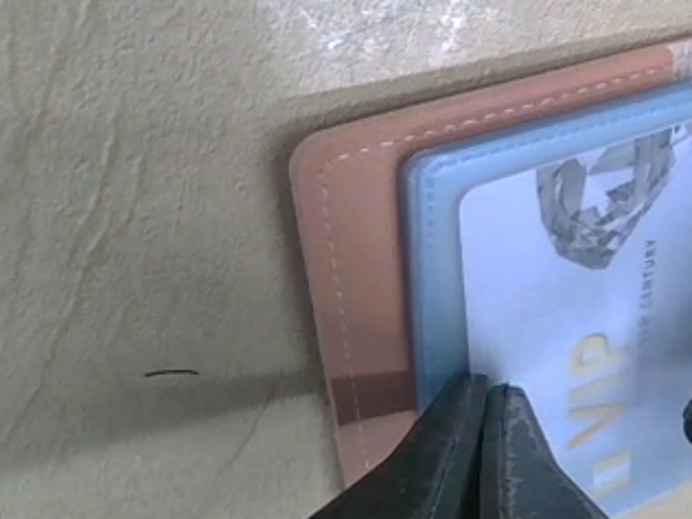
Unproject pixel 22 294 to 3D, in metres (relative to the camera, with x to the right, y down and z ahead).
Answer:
(-0.039, 0.004, 0.128)

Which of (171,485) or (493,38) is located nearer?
(493,38)

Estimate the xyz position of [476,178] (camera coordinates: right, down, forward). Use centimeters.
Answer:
(1.9, -1.1, 13.1)

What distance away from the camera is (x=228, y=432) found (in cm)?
15.1

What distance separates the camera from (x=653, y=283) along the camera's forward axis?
151 millimetres

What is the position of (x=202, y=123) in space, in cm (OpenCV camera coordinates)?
(-1.7, -1.7, 12.2)

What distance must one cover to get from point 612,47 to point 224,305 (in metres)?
0.067

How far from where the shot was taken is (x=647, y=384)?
6.48 inches

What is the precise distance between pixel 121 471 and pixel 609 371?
0.080m

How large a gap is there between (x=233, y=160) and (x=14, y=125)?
2.5cm

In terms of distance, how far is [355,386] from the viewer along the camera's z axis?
149mm

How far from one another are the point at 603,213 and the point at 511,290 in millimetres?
18

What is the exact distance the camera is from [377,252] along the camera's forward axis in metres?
0.137

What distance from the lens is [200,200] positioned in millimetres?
128

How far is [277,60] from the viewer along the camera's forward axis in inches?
4.72

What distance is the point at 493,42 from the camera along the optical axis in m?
0.127

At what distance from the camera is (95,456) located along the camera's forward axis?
5.72 inches

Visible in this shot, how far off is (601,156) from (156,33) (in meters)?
0.064

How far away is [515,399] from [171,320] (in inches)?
1.92
